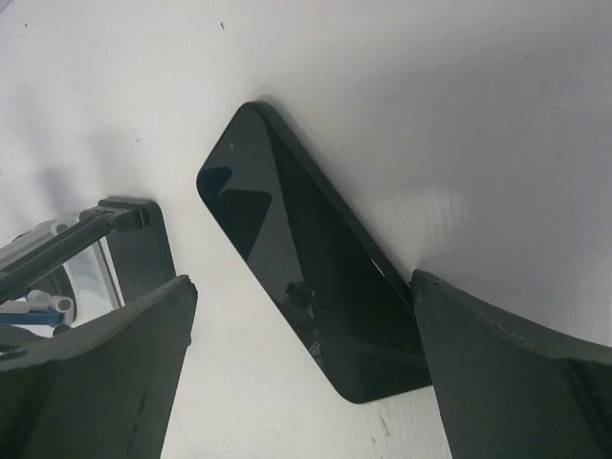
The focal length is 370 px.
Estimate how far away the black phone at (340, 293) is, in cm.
17.2
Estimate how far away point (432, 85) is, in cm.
12.7
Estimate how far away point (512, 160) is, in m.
0.120
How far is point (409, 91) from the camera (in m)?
0.132
